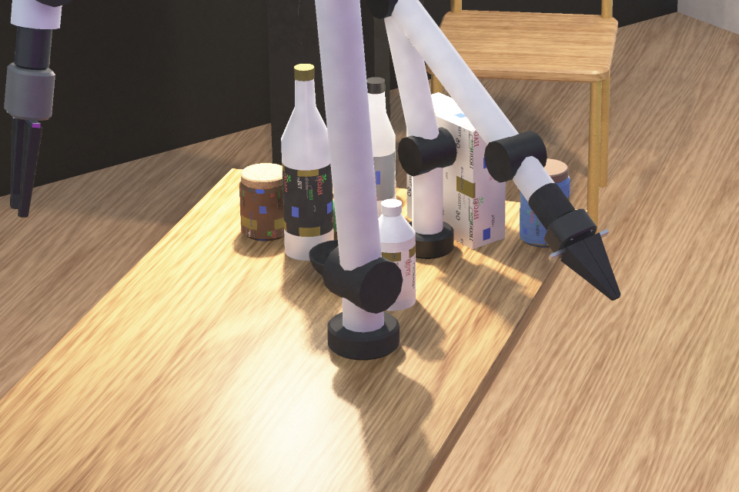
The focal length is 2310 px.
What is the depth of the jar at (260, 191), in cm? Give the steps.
True size ≈ 11.9 cm
Edge pixels: (260, 164), (262, 240)
Size in pixels = √((262 − 260)² + (240 − 164)²) = 76 px
Distance = focal length × true size ÷ size in pixels = 2310 × 11.9 ÷ 76 = 361.7 cm
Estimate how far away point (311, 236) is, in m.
3.517
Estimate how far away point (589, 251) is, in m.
3.227
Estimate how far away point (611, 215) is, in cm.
581.8
